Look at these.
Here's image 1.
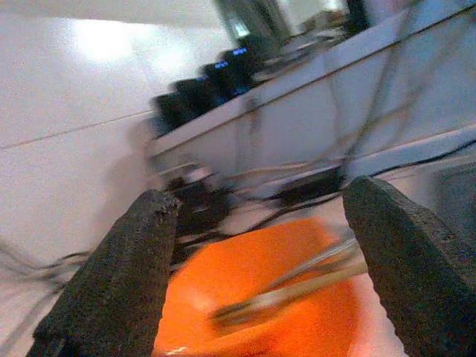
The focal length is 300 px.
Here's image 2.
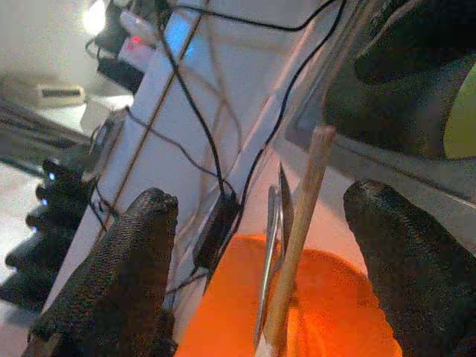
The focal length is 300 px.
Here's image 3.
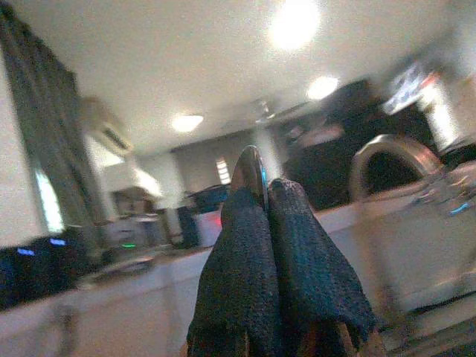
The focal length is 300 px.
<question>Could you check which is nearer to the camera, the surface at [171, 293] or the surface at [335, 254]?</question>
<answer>surface at [335, 254]</answer>
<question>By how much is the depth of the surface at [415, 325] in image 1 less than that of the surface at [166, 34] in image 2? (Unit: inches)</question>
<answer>14.5</answer>
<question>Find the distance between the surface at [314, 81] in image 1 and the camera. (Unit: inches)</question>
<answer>20.4</answer>
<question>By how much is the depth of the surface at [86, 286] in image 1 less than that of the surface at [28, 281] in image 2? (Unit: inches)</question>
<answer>21.6</answer>
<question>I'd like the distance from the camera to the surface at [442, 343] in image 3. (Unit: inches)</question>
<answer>17.8</answer>
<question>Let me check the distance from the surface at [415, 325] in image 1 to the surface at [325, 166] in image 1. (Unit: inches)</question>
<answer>20.1</answer>
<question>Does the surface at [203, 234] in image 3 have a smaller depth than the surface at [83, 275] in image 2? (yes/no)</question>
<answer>No</answer>
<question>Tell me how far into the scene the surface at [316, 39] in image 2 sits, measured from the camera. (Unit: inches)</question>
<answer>18.5</answer>
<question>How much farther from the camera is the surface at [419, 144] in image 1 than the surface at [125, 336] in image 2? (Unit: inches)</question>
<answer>16.2</answer>
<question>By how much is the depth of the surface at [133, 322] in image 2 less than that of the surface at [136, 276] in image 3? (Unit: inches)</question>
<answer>16.3</answer>
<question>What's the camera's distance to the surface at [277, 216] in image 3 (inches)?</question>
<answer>3.0</answer>
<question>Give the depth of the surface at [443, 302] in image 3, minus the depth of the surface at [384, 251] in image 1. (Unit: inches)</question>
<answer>17.9</answer>
